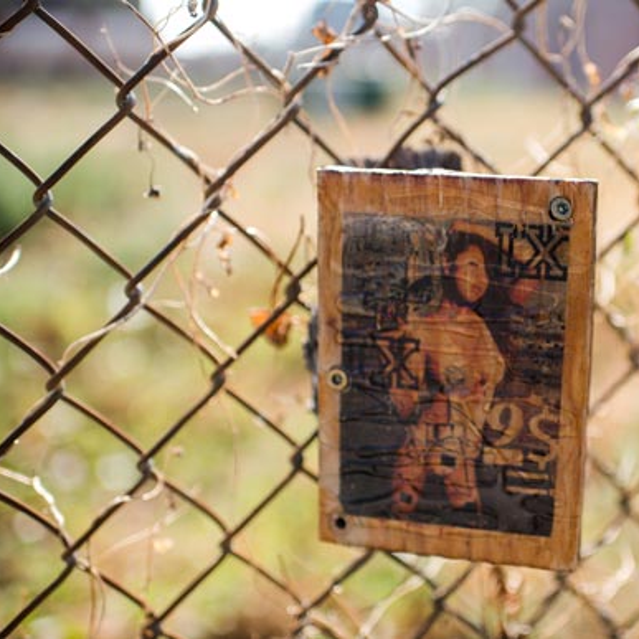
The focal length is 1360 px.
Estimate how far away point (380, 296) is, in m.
0.554
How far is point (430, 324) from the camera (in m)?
0.554
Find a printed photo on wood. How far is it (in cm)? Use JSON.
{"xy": [454, 364], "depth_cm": 55.6}
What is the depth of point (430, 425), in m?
0.563
